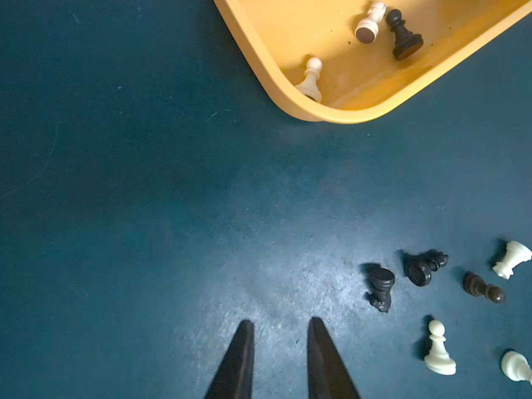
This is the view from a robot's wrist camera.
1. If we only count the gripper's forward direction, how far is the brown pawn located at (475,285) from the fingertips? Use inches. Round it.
Only counting the approach direction, the brown pawn located at (475,285) is forward of the fingertip plane by 4 in.
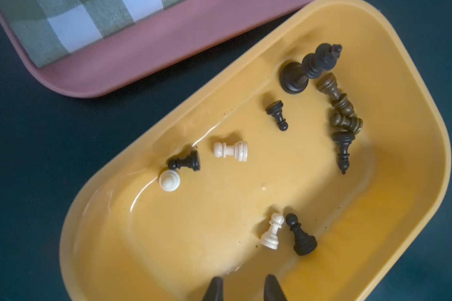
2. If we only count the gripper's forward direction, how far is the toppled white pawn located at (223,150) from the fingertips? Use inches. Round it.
Only counting the approach direction, the toppled white pawn located at (223,150) is forward of the fingertip plane by 4 in.
